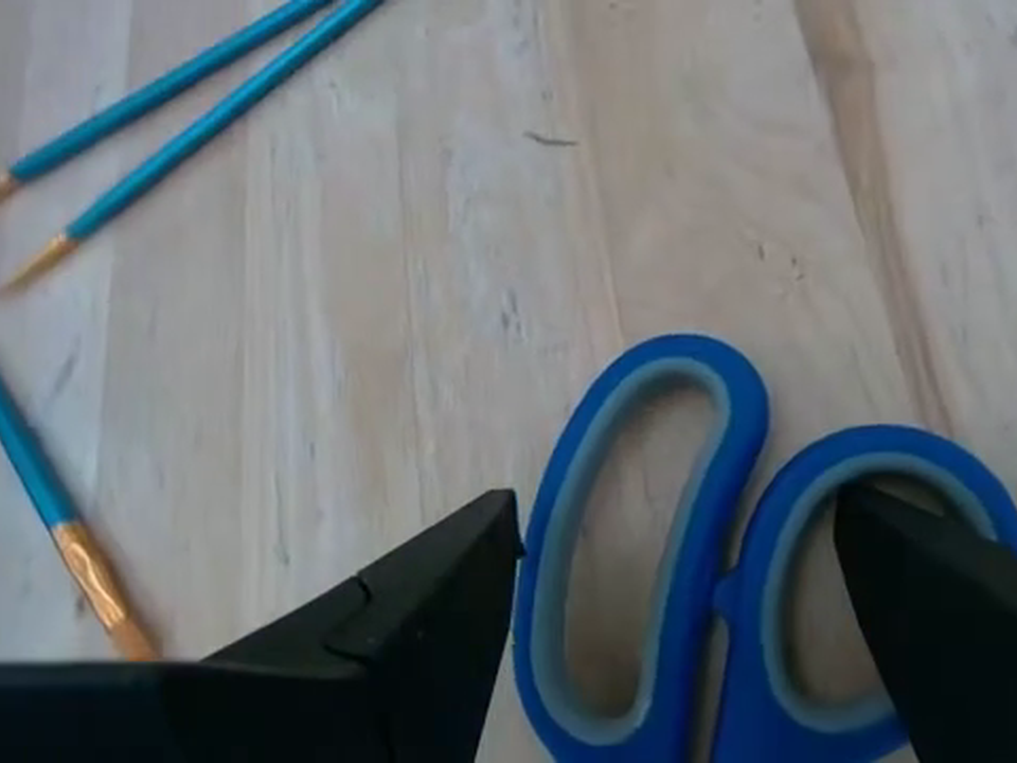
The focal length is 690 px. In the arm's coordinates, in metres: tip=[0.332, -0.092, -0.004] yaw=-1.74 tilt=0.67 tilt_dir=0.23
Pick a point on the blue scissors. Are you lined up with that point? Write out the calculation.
Blue scissors: pixel (751, 539)
Going straight down, the gripper lands at: (672, 507)
Error right in the picture ≈ 0.013 m
Error up in the picture ≈ -0.006 m
Picture right, in the arm's axes = (cos(yaw), sin(yaw)) = (cos(-1.74), sin(-1.74)) = (-0.168, -0.986)
Picture up, in the arm's axes = (-sin(yaw), cos(yaw)) = (0.986, -0.168)
Move = error right × picture right + error up × picture up = 0.013 × (-0.168, -0.986) + (-0.006) × (0.986, -0.168) = (-0.008, -0.012) m
New position = tip + move = (0.332, -0.092) + (-0.008, -0.012) = (0.324, -0.104) m
Length of the move = √((-0.008)² + (-0.012)²) = 0.014 m
Lined up (within 0.02 m)? 0.014 < 0.02, so yes
